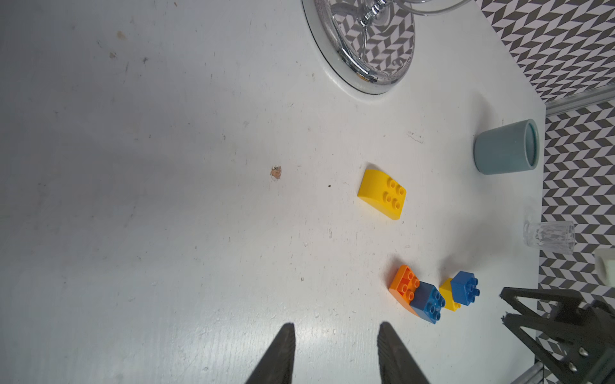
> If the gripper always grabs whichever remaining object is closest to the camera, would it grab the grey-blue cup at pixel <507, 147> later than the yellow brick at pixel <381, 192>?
Yes.
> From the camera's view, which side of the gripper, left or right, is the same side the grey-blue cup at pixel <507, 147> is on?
Right.
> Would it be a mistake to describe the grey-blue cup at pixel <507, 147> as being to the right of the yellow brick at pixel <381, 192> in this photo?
No.
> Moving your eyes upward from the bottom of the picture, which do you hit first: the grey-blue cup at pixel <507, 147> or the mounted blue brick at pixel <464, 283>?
The mounted blue brick.
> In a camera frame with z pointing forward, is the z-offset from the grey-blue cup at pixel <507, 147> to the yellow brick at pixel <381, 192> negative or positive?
Negative.
